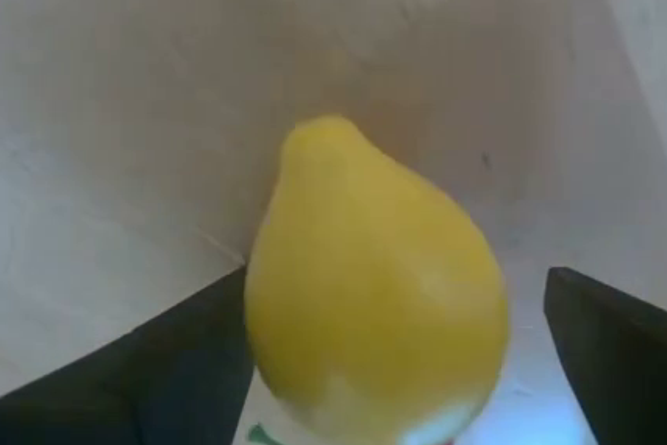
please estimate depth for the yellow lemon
7.3 centimetres
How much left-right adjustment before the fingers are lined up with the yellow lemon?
1.0 centimetres left
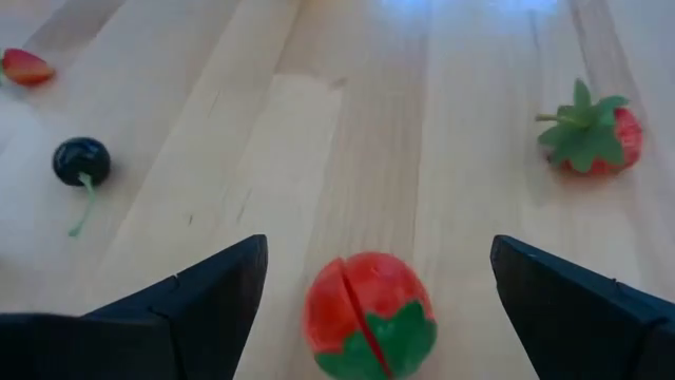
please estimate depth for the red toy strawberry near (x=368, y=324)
10.4 centimetres
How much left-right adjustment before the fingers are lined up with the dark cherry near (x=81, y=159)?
13.9 centimetres left
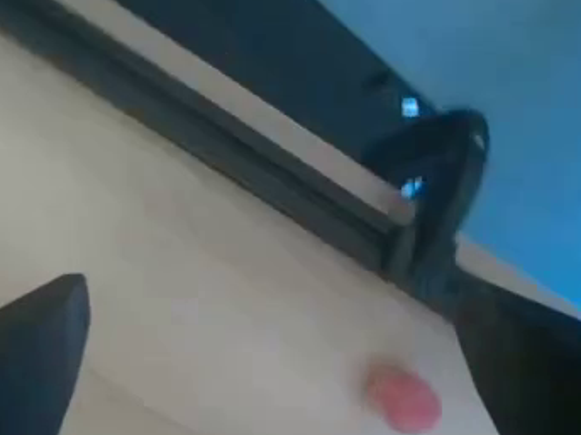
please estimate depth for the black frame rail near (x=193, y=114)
21.8 centimetres
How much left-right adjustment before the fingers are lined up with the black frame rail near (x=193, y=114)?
2.3 centimetres left
